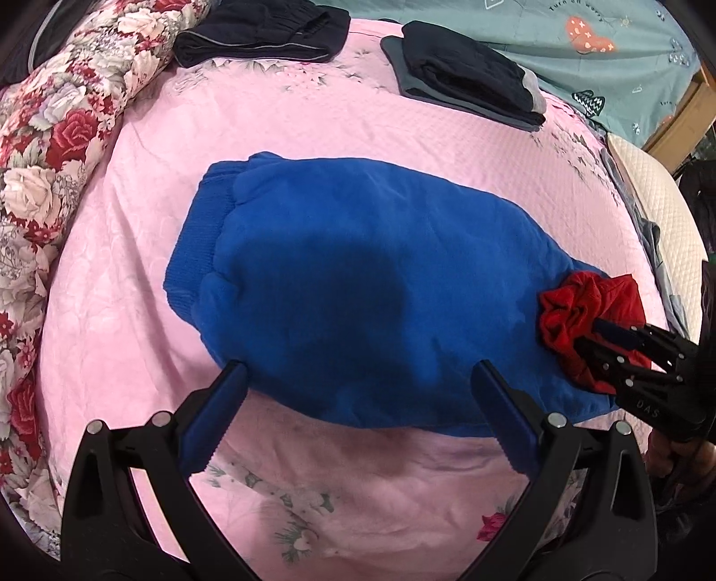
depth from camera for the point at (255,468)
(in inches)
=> 4.7
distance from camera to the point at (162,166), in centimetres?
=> 18.8
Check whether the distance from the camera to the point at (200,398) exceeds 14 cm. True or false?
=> false
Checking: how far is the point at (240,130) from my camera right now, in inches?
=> 8.6
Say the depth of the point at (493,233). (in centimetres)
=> 19.6
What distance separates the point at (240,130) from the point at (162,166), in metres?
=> 0.083
